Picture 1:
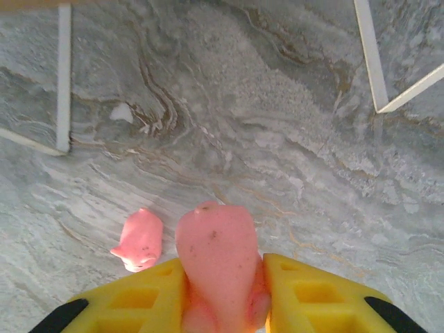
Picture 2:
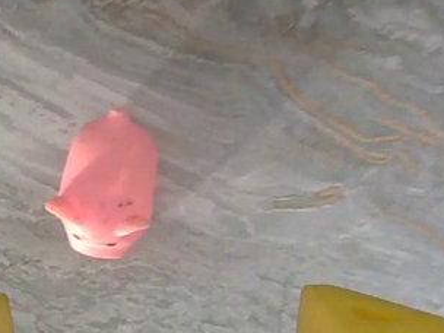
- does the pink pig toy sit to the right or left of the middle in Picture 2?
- Left.
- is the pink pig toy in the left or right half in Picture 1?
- Left.
